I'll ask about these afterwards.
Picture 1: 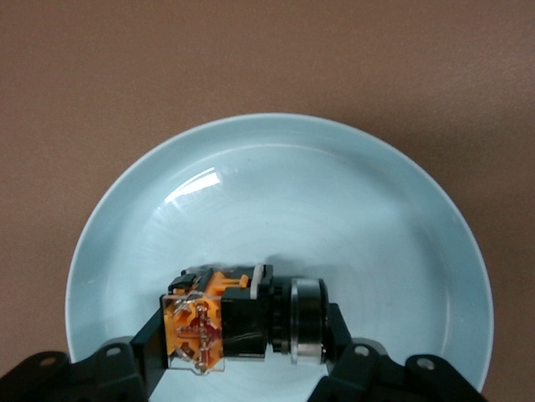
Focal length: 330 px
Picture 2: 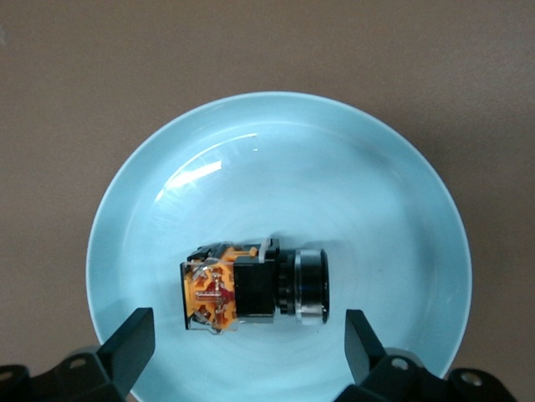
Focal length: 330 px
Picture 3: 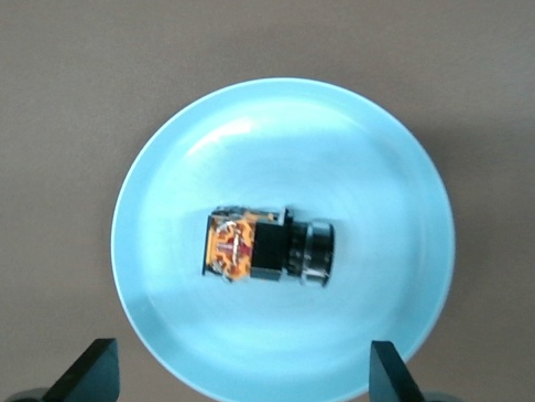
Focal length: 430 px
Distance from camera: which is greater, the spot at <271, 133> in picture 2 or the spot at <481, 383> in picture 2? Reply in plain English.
I'd go with the spot at <271, 133> in picture 2.
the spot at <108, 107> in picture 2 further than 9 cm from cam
yes
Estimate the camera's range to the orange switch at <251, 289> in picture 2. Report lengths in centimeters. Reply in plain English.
Somewhere near 14.3 cm.
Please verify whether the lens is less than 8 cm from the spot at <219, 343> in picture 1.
no
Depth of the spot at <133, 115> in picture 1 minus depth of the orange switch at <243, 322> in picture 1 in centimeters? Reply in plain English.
Approximately 2.8 cm.
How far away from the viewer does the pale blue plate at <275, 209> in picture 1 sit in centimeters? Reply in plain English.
Approximately 14.8 cm.
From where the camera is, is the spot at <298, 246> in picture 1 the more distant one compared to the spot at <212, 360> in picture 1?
yes
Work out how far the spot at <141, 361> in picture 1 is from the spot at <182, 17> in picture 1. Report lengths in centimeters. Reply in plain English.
14.4 cm
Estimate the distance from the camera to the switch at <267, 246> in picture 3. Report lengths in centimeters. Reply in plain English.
Its depth is about 21.5 cm.
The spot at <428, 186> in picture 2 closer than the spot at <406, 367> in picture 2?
no
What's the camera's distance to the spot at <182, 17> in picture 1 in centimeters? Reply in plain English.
Roughly 14.5 cm.
